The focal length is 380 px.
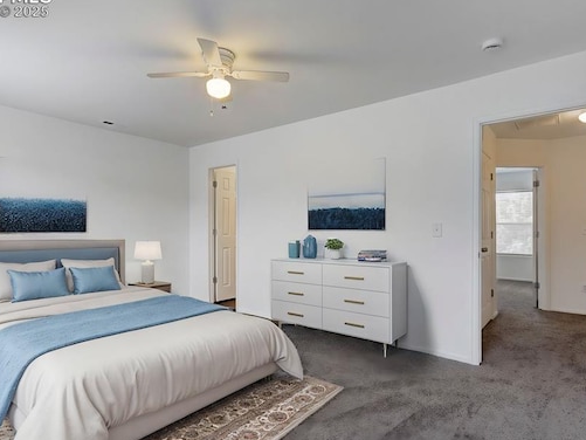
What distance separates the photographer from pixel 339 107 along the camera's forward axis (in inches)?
160

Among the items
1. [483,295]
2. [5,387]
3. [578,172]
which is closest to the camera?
[5,387]

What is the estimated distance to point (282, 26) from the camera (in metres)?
2.42

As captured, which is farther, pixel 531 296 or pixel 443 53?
pixel 531 296

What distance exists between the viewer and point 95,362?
74.6 inches

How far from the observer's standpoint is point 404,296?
3.65 meters

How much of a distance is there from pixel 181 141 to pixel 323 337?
3373 millimetres

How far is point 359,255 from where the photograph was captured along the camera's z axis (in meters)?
3.86

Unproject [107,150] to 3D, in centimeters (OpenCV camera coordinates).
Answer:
(-239, -89, 476)

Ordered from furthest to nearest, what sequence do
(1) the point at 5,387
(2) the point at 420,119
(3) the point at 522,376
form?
(2) the point at 420,119 > (3) the point at 522,376 > (1) the point at 5,387

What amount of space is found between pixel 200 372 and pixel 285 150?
122 inches

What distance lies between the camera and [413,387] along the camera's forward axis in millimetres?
2818

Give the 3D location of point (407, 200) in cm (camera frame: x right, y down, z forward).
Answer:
(112, -19, 375)

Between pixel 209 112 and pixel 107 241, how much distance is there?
2.08m

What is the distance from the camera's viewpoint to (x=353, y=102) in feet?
12.8

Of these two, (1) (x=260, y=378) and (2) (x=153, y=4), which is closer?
(2) (x=153, y=4)

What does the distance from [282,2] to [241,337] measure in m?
2.10

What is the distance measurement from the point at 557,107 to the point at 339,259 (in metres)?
2.28

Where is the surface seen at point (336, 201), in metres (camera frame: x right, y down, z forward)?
(0.48, -0.20, 4.28)

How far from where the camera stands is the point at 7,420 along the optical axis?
2199mm

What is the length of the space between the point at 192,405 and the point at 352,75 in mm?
2765

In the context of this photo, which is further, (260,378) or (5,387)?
(260,378)

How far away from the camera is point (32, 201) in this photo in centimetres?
406
